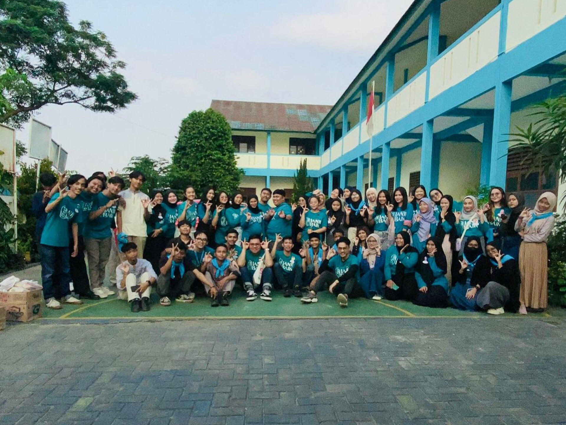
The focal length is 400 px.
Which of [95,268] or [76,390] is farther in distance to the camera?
[95,268]

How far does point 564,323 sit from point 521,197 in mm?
1982

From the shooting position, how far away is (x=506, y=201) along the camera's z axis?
579cm

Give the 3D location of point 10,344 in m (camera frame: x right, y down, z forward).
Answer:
(-2.74, 1.33, 4.00)

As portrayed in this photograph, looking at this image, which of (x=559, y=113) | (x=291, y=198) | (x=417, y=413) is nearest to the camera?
(x=417, y=413)

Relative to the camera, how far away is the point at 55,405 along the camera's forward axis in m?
2.86

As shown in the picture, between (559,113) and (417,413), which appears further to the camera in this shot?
(559,113)

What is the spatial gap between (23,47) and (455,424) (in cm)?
1787

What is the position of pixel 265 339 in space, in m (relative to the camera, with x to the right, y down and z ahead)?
(-0.18, 1.35, 4.24)

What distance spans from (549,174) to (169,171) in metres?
12.8

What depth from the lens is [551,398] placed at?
3.03 m

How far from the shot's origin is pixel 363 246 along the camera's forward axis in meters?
6.38

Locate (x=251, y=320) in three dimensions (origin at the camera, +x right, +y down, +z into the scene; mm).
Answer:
(-397, 1338, 4938)

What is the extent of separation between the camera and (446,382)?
3.28m

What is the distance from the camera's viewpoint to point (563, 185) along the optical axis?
6836 millimetres

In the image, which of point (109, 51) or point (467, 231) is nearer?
point (467, 231)

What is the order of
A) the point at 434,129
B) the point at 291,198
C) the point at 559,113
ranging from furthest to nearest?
1. the point at 291,198
2. the point at 434,129
3. the point at 559,113

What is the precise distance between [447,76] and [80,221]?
7.62 meters

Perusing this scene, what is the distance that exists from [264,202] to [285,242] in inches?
44.5

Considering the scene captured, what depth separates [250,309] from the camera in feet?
17.8

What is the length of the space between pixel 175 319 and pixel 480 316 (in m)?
3.92

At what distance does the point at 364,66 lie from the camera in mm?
13008

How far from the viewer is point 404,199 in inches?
256
